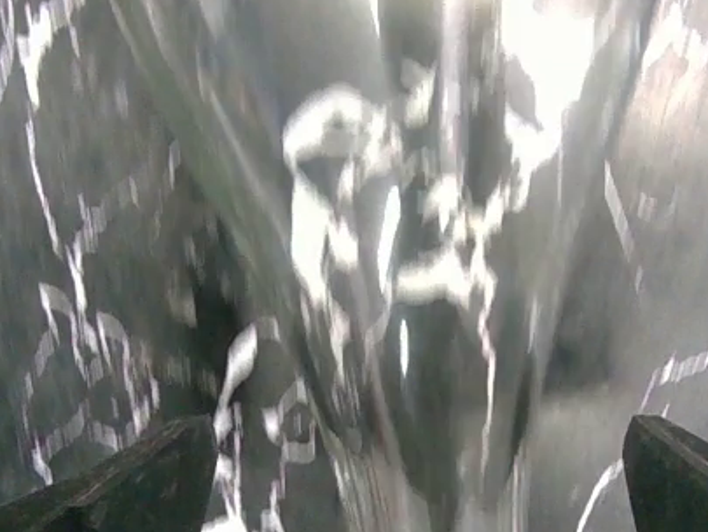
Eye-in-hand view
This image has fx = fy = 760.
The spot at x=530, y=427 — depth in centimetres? Its depth is about 17.2 cm.
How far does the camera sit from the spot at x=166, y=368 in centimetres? 17.4 cm from the camera.
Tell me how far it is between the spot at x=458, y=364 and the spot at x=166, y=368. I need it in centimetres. Roughly 6.6 cm.
